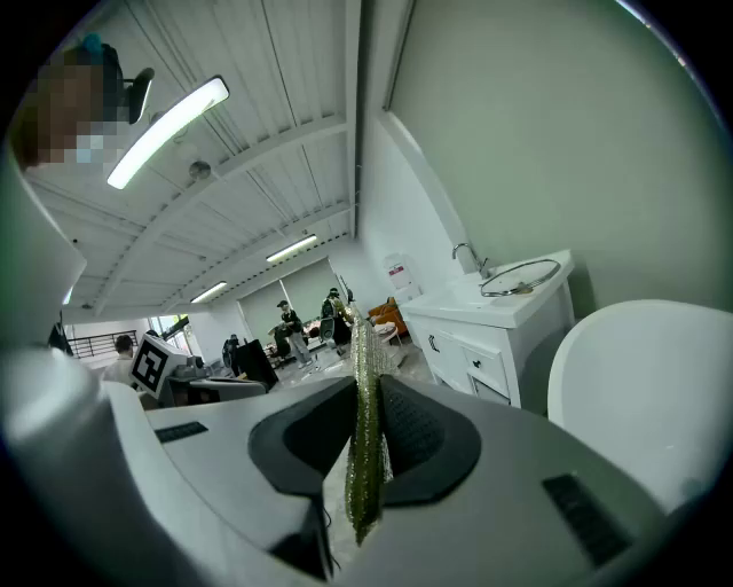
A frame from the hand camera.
Which one is closer up, the spot at (312, 283) or the spot at (415, 343)? Answer in JSON. -> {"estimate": "spot at (415, 343)"}
Report the depth value at the spot at (292, 292). Give it in feet. Answer in JSON. -> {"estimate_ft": 14.2}
Is the distance from the camera to the spot at (427, 171) greater than the distance to the spot at (249, 360)? Answer in JSON. -> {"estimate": false}
Which lies at a shorter distance from the camera: the spot at (447, 341) or the spot at (259, 163)? Answer in JSON. -> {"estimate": "spot at (447, 341)"}
Q: distance between the spot at (415, 343) and the spot at (249, 360)? Give it in feet. Answer in JSON. -> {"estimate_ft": 10.7}
